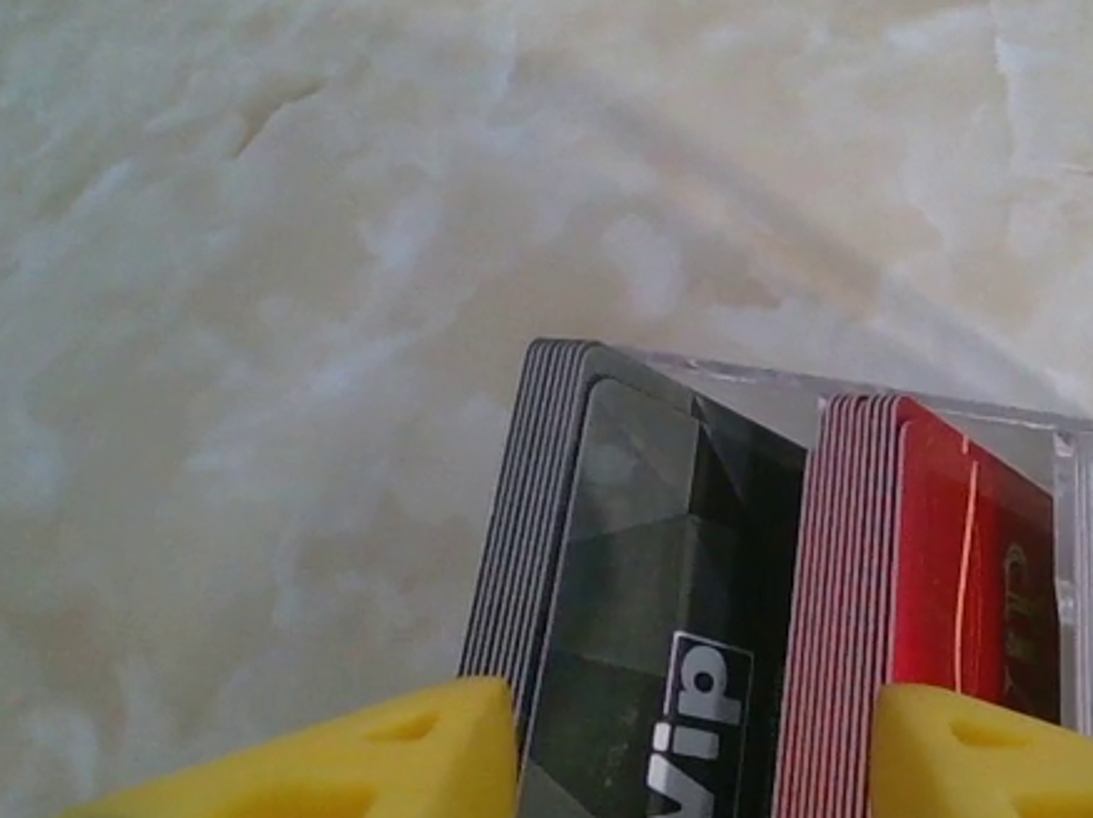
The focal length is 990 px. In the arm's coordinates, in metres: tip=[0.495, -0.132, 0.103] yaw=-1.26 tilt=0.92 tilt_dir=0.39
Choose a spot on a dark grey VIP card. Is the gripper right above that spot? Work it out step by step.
Dark grey VIP card: at (655, 729)
Going straight down, the gripper lands at: (717, 759)
Gap right in the picture ≈ -0.006 m
Gap up in the picture ≈ 0.003 m
Picture right, in the arm's axes = (cos(yaw), sin(yaw)) = (cos(-1.26), sin(-1.26)) = (0.306, -0.952)
Picture up, in the arm's axes = (-sin(yaw), cos(yaw)) = (0.952, 0.306)
Move = gap right × picture right + gap up × picture up = -0.006 × (0.306, -0.952) + 0.003 × (0.952, 0.306) = (0.001, 0.007) m
Goal = tip + move = (0.495, -0.132) + (0.001, 0.007) = (0.496, -0.125) m
Distance to move = √(0.001² + 0.007²) = 0.007 m
Lined up (within 0.02 m)? 0.007 < 0.02, so yes
